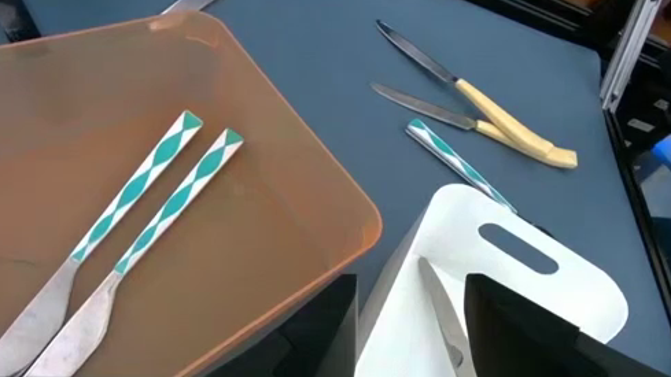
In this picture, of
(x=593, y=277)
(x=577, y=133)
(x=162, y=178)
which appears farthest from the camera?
(x=577, y=133)

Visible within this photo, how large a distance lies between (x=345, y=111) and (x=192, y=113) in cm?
12.2

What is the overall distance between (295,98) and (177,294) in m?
0.184

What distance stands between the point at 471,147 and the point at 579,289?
0.177m

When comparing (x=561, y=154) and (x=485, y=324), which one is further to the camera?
(x=561, y=154)

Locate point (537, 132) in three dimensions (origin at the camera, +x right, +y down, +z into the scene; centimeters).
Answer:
(20.9, -5.8, 44.8)

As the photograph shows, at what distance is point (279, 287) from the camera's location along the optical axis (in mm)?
279

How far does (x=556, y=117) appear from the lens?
1.552 ft

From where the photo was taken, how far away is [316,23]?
427 mm

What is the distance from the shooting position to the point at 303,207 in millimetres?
296

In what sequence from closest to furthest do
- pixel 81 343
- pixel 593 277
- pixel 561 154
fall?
pixel 81 343 < pixel 593 277 < pixel 561 154

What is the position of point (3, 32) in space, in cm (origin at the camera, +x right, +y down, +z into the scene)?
(-22.1, -10.4, 31.8)

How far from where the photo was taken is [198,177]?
0.290 metres

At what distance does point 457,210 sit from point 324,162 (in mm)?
84

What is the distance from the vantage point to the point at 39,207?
26.2 centimetres

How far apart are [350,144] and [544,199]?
0.191 m

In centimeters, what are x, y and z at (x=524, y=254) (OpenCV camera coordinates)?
(13.0, 4.5, 29.2)

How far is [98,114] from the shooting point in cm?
29.1

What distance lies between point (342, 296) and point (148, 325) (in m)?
0.195

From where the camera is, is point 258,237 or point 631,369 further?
point 258,237

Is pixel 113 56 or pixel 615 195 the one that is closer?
pixel 113 56

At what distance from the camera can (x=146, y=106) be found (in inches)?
12.26

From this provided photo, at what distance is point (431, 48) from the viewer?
0.465 meters
